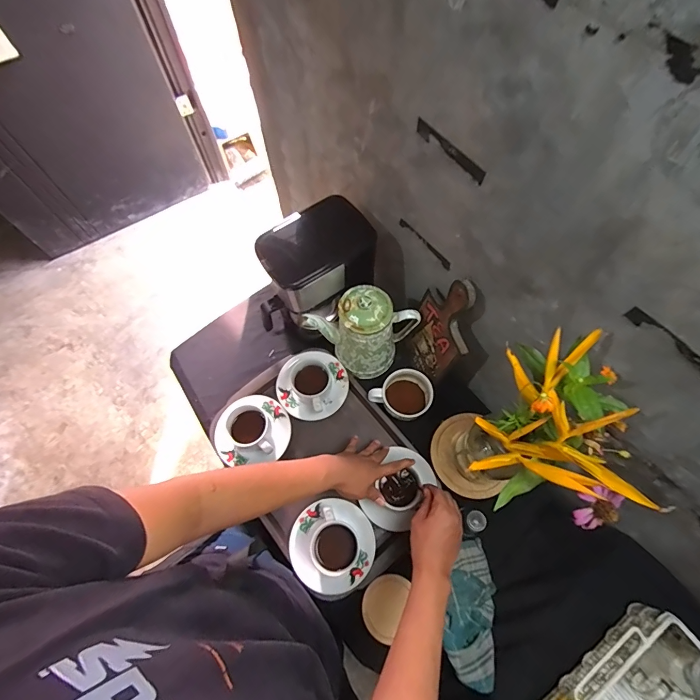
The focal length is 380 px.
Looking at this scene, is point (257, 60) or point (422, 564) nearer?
point (422, 564)

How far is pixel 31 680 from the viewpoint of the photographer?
0.609ft

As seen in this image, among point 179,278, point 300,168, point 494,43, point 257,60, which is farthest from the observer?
point 179,278

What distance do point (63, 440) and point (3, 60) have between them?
1.14 metres

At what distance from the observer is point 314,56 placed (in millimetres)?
553

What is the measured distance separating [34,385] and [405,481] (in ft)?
4.80

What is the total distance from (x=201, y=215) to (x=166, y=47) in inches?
32.76

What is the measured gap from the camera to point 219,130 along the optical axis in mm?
1734

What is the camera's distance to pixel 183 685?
0.24 meters

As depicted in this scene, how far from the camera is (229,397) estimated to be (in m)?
0.80

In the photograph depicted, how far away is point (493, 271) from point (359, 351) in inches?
11.02

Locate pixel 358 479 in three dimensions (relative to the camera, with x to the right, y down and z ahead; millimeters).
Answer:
(12, 200, 593)

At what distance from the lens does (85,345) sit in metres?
1.50

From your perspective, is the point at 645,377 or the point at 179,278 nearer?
the point at 645,377

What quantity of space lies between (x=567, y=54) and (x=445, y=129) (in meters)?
0.16

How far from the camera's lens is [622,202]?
1.142 feet

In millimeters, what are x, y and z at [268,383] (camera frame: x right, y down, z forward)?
(-170, 69, 801)

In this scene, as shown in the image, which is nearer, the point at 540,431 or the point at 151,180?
the point at 540,431

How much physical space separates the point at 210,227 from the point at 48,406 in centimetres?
109.8

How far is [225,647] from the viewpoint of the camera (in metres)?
0.30

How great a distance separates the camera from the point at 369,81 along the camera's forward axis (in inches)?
20.14

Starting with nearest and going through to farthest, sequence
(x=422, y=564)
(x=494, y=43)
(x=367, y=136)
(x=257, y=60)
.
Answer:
1. (x=494, y=43)
2. (x=422, y=564)
3. (x=367, y=136)
4. (x=257, y=60)

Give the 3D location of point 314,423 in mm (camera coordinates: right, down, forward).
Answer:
(-71, 146, 767)
